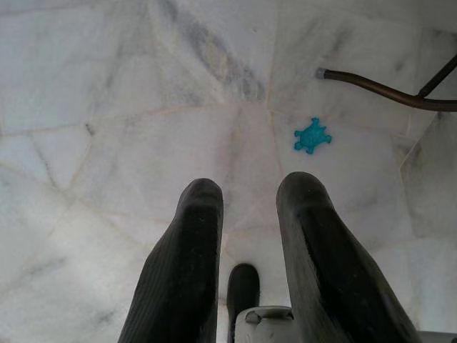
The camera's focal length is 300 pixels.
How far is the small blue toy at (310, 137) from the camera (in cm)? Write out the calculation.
True size ~ 9.2 cm
Opposite edges: (295, 149), (326, 127)
Size in pixels = sqrt((326 - 295)**2 + (149 - 127)**2) = 38 px
Depth = focal length * true size / size in pixels = 300 * 9.2 / 38 = 72.6 cm
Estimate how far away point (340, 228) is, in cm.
7.0
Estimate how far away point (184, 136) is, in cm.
68.8
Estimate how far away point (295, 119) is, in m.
0.709
